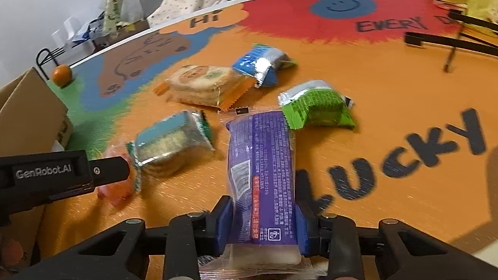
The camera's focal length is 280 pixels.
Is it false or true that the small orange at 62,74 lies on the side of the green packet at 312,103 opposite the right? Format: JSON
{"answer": "true"}
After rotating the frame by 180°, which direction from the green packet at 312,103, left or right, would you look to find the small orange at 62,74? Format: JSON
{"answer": "right"}
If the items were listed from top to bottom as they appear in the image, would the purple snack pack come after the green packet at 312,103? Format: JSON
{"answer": "yes"}
